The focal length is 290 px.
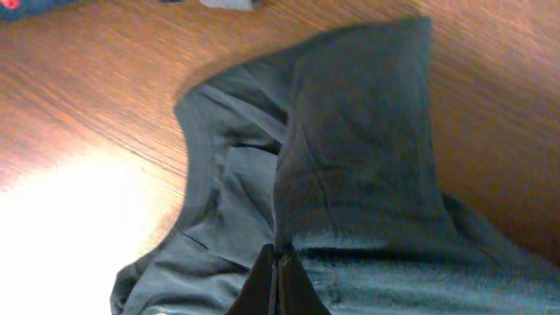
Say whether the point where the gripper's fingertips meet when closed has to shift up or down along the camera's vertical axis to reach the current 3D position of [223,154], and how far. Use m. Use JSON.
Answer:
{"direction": "up", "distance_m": 0.037}

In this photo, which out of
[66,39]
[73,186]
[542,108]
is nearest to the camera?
[542,108]

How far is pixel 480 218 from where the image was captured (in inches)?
9.31

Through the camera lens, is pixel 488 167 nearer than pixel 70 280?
Yes

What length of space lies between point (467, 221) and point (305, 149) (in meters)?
0.147

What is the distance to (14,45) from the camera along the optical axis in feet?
0.831

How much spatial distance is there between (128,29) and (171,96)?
68 millimetres

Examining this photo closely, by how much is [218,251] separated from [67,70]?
211 mm

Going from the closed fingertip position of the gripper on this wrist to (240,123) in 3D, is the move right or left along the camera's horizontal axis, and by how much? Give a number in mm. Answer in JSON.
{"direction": "left", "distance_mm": 34}

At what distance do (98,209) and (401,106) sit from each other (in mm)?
292

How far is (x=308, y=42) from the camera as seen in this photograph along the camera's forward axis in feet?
0.761

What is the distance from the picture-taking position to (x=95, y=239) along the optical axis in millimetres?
278

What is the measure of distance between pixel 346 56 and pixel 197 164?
0.507 feet

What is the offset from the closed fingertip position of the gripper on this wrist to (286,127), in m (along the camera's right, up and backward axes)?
(0.006, 0.060, -0.145)

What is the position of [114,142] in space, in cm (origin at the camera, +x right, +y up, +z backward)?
(-15.4, 1.5, -26.0)

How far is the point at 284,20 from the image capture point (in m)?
0.231

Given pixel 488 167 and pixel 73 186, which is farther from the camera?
pixel 73 186

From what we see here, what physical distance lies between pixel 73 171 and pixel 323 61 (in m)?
0.252

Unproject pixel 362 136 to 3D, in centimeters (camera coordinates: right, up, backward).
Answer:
(6.8, 1.7, -23.5)

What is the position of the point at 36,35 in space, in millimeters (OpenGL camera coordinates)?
(-217, 109, -250)

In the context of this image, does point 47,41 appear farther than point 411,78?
Yes

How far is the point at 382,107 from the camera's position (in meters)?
0.231

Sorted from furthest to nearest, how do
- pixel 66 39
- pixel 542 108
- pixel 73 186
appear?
pixel 73 186, pixel 66 39, pixel 542 108

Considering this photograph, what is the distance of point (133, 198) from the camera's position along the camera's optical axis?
26.7cm

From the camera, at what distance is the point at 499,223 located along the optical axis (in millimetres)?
242

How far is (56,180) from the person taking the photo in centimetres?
27.1

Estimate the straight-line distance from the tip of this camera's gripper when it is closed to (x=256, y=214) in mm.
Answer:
151
